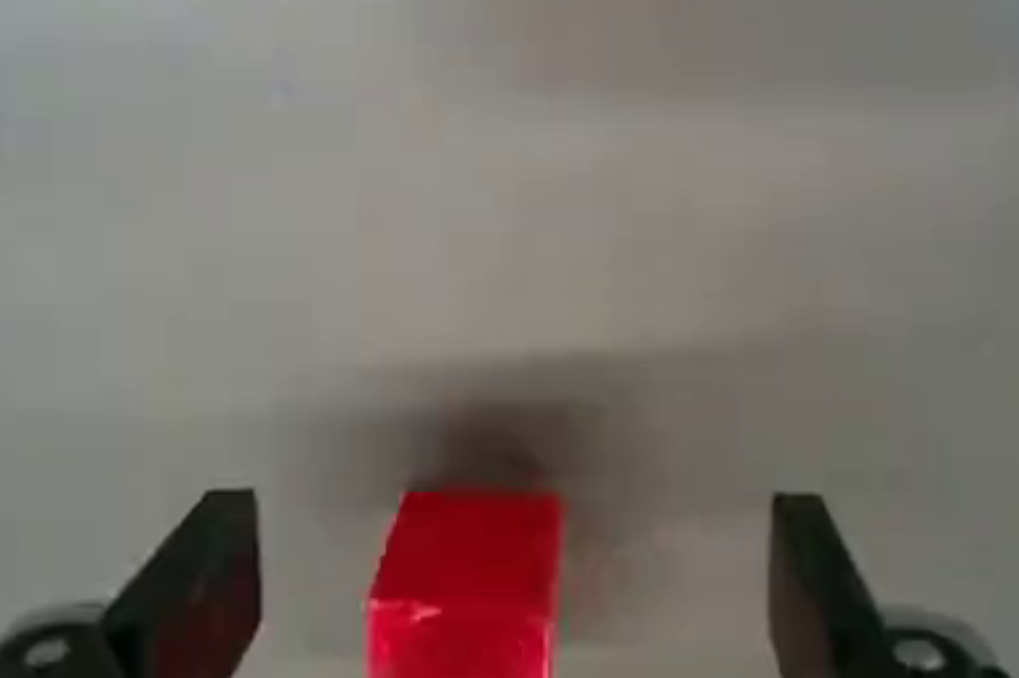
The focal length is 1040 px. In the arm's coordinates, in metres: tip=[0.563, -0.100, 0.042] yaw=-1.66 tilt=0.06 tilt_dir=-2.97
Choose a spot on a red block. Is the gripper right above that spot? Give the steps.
Red block: pixel (469, 636)
Going straight down, the gripper lands at: (529, 425)
Error right in the image ~ -0.007 m
Error up in the image ~ -0.019 m
Image right, in the arm's axes = (cos(yaw), sin(yaw)) = (cos(-1.66), sin(-1.66)) = (-0.089, -0.996)
Image up, in the arm's axes = (-sin(yaw), cos(yaw)) = (0.996, -0.089)
Move = error right * image right + error up * image up = -0.007 * (-0.089, -0.996) + (-0.019) * (0.996, -0.089) = (-0.018, 0.009) m
Goal = tip + move = (0.563, -0.100) + (-0.018, 0.009) = (0.545, -0.091) m
Distance to move = sqrt((-0.018)**2 + 0.009**2) = 0.02012 m
Lined up (within 0.02 m)? 0.02012 >= 0.02, so no
